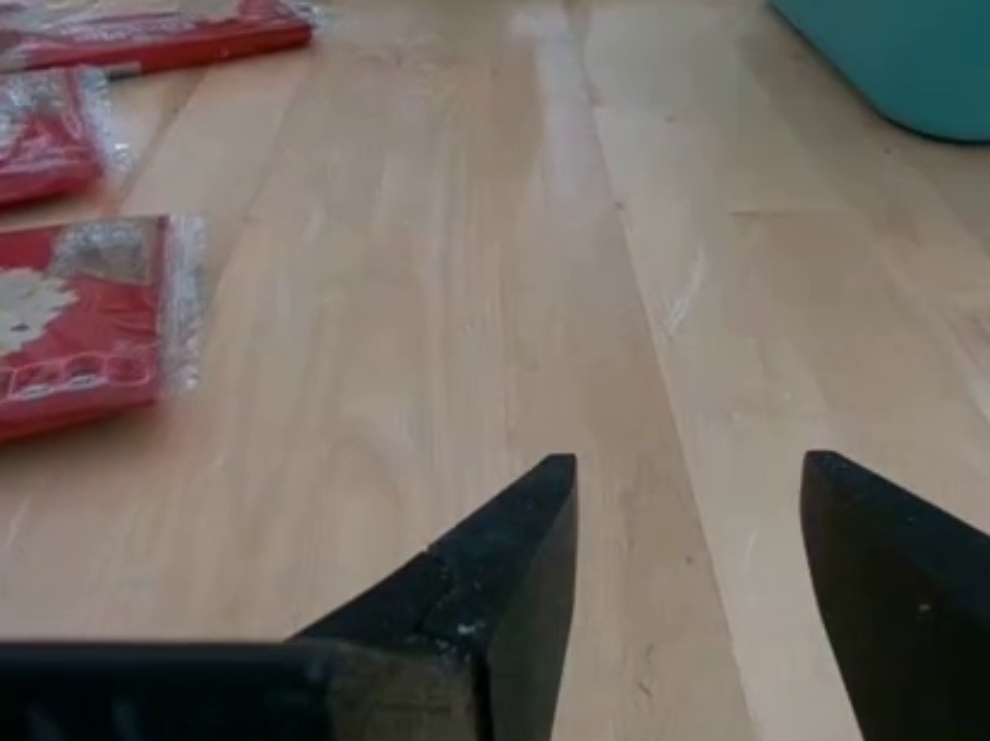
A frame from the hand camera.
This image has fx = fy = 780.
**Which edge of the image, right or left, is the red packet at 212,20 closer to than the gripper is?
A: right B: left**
B

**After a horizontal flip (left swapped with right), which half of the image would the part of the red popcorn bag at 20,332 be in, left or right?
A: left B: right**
B

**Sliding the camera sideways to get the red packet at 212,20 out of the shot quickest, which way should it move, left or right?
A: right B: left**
A

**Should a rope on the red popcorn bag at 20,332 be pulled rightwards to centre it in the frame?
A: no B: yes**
B

